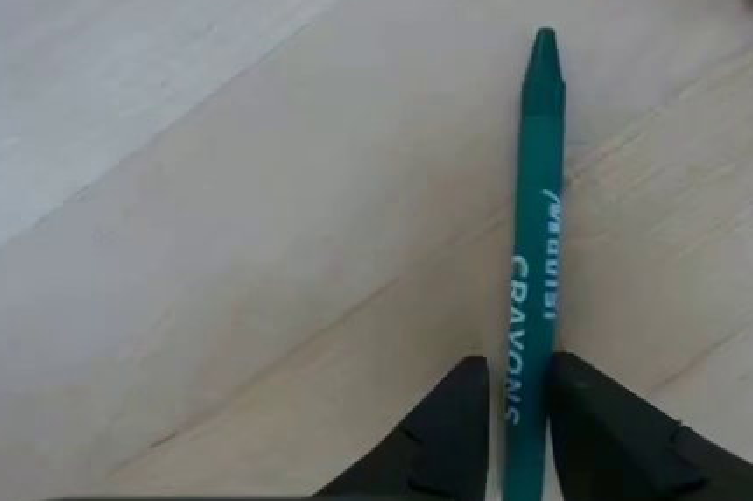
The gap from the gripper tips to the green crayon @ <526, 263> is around 2.8 cm.
